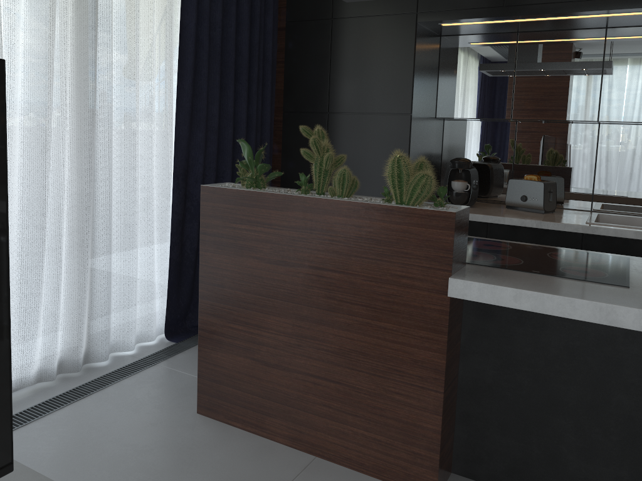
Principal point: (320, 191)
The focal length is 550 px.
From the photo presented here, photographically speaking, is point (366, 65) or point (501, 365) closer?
point (501, 365)

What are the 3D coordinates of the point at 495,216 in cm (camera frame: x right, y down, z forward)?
(99, 14, 313)

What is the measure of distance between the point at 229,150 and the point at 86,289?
117cm

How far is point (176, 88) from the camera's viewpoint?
305 cm

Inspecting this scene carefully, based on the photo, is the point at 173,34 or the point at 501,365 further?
the point at 173,34

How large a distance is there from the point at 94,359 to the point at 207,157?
1.25 meters

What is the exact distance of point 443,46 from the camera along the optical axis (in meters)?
3.71

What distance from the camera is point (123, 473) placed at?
1.91 m

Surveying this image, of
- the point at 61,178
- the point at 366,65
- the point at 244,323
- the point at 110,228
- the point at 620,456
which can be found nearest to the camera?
the point at 620,456

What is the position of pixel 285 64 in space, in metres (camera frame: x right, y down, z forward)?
(-0.24, -0.86, 3.76)

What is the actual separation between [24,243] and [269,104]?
1.82m

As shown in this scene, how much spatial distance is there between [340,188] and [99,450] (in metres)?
1.31

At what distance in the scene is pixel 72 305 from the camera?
2603 millimetres

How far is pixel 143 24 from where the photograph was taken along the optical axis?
2846 millimetres

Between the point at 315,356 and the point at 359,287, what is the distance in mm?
330

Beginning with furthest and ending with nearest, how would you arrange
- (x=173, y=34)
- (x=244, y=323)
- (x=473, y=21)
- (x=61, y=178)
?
(x=473, y=21) → (x=173, y=34) → (x=61, y=178) → (x=244, y=323)

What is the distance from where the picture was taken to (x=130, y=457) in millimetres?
1997

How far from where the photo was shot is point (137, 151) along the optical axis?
280 centimetres

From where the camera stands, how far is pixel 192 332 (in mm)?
3214

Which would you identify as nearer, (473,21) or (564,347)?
(564,347)

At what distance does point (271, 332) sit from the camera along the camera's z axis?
2.10 metres

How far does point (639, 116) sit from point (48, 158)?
3.12 metres

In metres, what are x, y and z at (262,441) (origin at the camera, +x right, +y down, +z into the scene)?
(-0.23, 0.97, 2.14)
